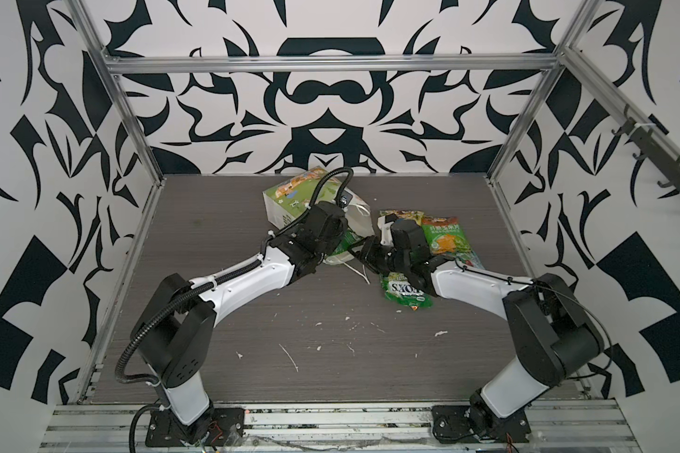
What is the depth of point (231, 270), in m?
0.537
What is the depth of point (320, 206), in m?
0.670
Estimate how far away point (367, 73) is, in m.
0.995
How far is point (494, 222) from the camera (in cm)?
115.1
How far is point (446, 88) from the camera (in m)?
1.032
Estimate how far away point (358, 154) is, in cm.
121.8
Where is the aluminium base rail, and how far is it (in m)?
(585, 425), 0.769 m
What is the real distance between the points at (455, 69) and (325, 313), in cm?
75.4
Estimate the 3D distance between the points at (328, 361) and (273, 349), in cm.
13.6
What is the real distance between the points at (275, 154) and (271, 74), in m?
0.293
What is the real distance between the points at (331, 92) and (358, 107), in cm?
10.3
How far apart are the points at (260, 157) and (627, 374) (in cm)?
110.5
